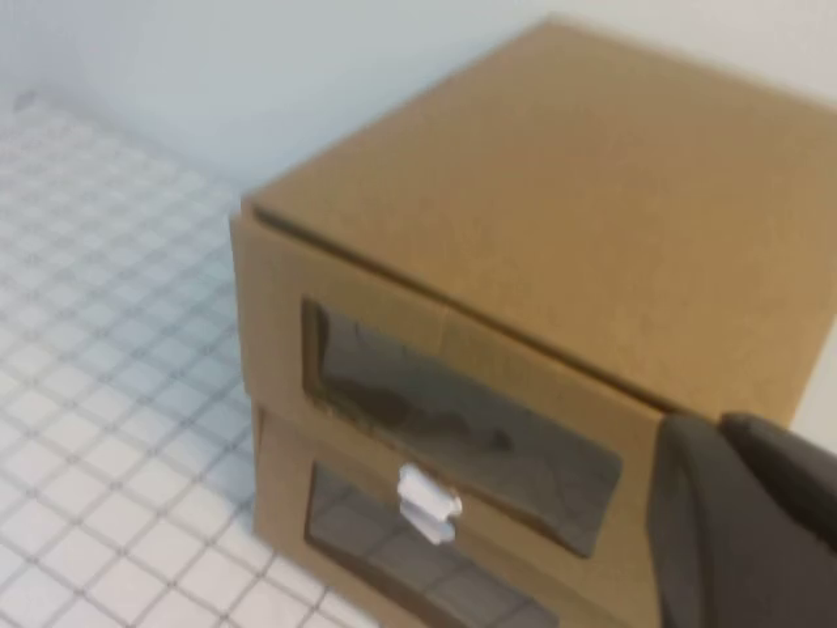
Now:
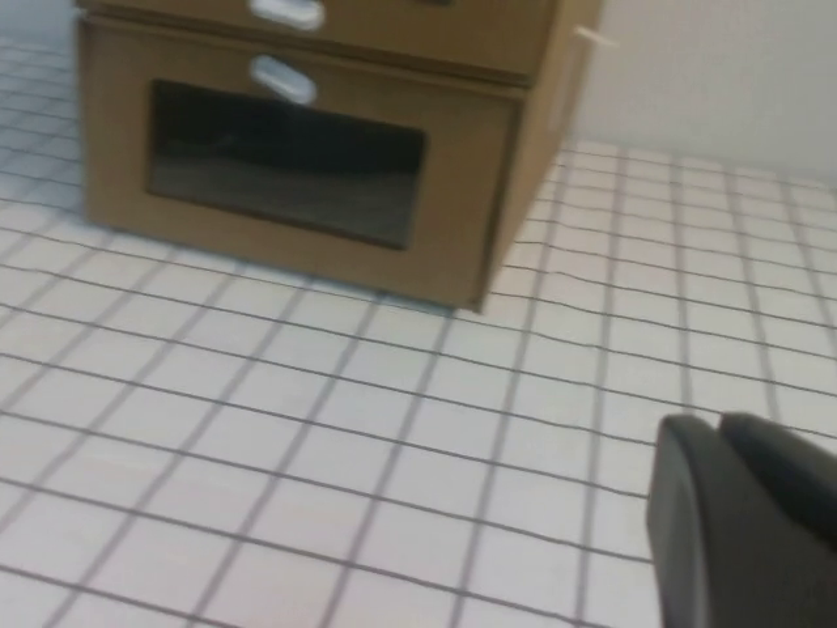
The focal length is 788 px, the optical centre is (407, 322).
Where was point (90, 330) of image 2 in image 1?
out of view
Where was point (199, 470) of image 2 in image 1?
out of view
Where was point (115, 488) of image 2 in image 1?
out of view
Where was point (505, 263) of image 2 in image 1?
out of view
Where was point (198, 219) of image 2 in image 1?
[351, 574]
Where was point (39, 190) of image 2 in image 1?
[231, 471]
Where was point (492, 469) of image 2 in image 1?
out of view
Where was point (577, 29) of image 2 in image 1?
hidden
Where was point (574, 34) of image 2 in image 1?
hidden
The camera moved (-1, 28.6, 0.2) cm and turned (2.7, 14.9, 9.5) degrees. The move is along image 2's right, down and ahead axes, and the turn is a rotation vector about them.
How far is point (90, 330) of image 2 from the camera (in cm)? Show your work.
Same point in image 1: out of view, so can't triangulate
Depth: about 45.0 cm
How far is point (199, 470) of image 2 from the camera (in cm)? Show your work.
Same point in image 1: out of view, so can't triangulate
Depth: about 36.5 cm
